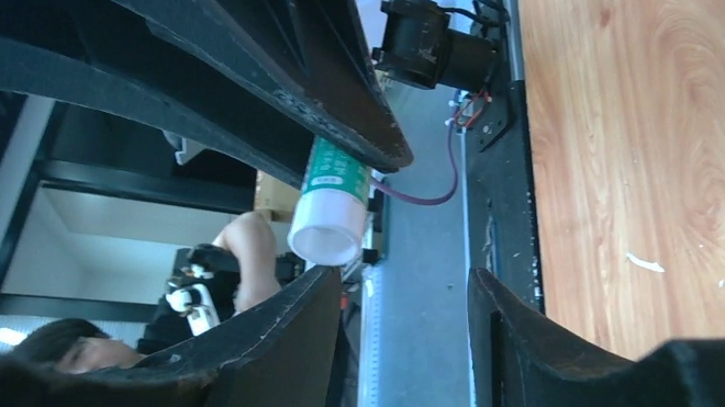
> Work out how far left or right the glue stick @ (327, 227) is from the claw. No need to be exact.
left: 2 centimeters
